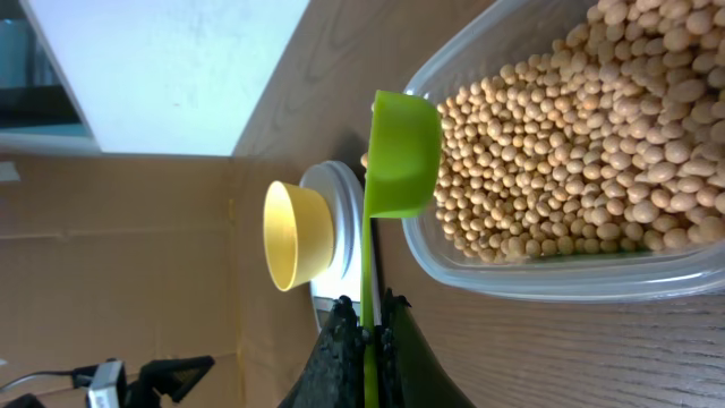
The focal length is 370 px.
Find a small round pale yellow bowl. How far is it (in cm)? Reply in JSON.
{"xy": [298, 220], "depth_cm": 35.5}
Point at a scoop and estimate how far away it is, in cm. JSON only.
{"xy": [403, 152], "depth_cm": 11.6}
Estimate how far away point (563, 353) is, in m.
0.205
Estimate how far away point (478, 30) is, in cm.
15.7
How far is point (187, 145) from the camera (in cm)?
107.3
